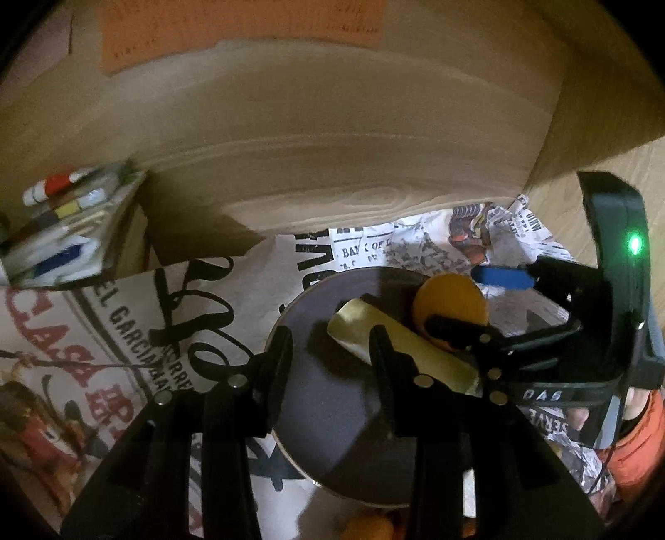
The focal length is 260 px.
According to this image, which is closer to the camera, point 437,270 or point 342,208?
point 342,208

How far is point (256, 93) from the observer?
5.72 inches

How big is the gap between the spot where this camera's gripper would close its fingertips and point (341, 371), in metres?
0.059

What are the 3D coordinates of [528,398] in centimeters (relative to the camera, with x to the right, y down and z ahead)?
(10.1, 6.7, 8.9)

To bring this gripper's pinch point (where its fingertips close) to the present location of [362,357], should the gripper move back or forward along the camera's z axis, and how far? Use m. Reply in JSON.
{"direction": "forward", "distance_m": 0.039}

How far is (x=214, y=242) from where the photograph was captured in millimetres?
224

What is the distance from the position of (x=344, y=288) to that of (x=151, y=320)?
0.488 feet

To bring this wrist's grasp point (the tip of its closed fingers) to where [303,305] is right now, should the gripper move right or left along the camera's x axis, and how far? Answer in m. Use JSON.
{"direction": "left", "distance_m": 0.022}

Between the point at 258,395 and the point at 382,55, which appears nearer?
the point at 258,395

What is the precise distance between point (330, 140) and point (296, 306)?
13.9 centimetres

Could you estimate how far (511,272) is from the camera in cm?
17.0

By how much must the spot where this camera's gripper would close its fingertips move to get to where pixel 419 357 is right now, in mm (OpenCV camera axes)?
(58, 25, 26)

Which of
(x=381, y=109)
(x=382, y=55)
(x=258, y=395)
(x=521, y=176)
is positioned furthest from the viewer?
(x=521, y=176)

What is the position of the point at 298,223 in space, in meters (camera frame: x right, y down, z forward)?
(-0.033, -0.044, 0.246)

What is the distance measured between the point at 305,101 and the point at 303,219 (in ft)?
0.374

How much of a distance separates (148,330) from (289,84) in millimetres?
190

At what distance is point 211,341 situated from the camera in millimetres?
188

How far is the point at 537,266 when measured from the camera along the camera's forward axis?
0.537 ft

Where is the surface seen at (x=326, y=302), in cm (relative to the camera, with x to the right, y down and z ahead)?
(-0.5, 2.7, 20.2)

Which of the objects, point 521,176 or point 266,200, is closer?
point 266,200

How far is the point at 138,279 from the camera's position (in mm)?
106

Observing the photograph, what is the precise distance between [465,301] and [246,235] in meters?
0.199

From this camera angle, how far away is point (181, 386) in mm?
155

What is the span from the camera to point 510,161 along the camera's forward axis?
276mm

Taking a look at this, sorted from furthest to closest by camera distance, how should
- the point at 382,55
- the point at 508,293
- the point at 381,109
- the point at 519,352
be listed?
the point at 508,293, the point at 381,109, the point at 382,55, the point at 519,352

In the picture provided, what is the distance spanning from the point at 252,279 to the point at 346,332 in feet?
0.316

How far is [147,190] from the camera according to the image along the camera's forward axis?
0.526 ft
